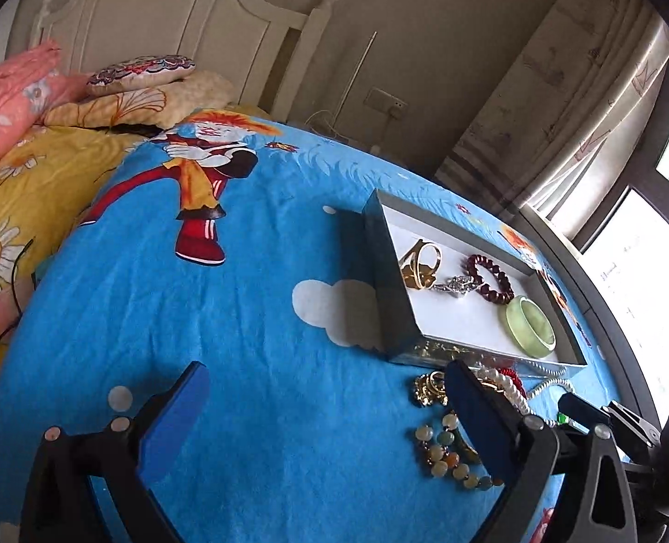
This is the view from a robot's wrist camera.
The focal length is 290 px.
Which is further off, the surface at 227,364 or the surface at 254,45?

the surface at 254,45

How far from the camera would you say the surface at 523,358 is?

about 17.9 centimeters

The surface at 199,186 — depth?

about 21.7 centimeters

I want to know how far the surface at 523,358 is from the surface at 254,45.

about 117.0 centimeters

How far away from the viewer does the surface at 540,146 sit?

about 65.7 centimeters

